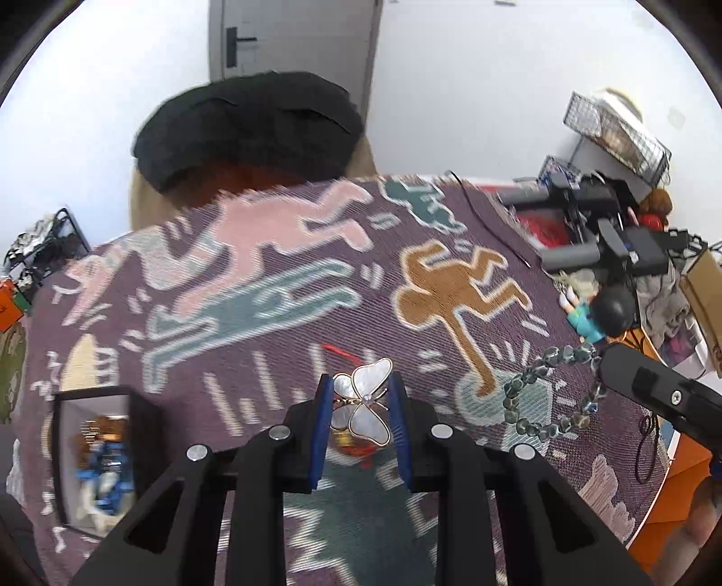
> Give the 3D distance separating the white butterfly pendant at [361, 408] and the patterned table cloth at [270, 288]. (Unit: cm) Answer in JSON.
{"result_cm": 18}
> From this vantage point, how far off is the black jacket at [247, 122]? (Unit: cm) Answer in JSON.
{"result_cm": 40}
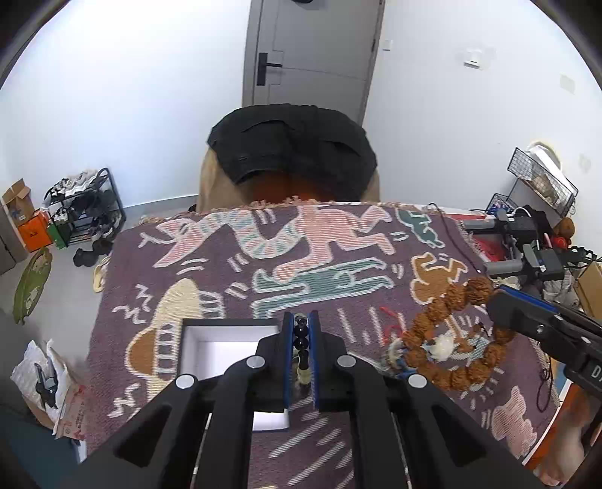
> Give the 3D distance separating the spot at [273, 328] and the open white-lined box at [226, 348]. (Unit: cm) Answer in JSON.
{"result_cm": 7}
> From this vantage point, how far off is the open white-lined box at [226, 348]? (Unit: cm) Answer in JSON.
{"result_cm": 25}
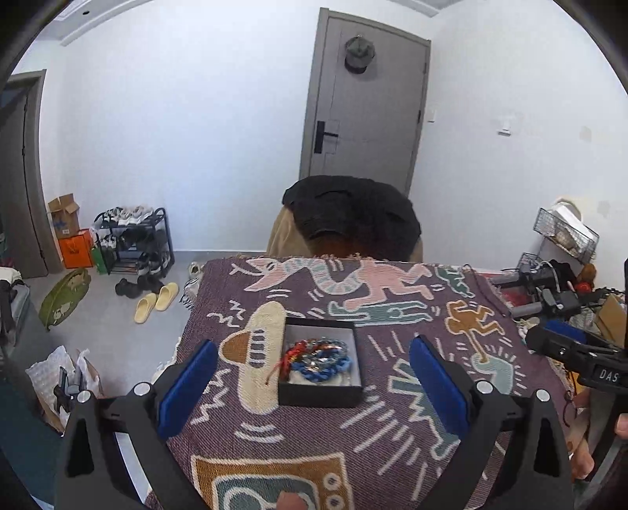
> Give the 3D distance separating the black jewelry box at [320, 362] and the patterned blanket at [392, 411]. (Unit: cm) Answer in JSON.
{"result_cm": 13}
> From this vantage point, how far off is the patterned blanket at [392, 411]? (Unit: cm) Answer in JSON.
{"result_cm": 28}
